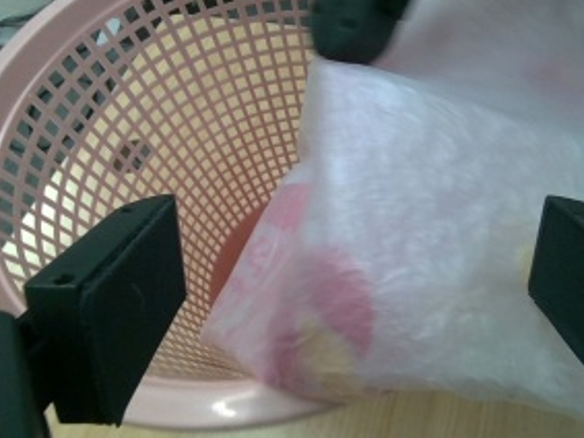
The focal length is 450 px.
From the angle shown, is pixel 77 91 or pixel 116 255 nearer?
pixel 116 255

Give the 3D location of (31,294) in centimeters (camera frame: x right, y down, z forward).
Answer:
(-3.9, 1.1, 7.0)

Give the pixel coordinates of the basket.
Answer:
(100, 135)

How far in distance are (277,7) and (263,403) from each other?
0.853 ft

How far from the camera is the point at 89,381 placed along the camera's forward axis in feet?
0.241

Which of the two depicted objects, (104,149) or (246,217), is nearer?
(104,149)

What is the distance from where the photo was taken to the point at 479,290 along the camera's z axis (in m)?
0.126

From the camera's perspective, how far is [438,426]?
33.9 cm

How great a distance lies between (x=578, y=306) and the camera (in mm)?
76

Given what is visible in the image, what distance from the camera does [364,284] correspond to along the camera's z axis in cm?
12.6

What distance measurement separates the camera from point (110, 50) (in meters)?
0.284

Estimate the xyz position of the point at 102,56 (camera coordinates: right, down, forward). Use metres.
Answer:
(-0.110, -0.094, 0.272)

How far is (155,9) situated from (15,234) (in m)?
0.155

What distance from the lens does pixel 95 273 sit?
0.075 m

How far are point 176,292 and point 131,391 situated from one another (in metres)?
0.024

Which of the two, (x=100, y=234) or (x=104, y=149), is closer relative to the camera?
(x=100, y=234)

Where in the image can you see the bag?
(450,217)

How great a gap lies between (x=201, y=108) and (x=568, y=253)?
0.290 meters

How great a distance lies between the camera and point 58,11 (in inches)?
9.97
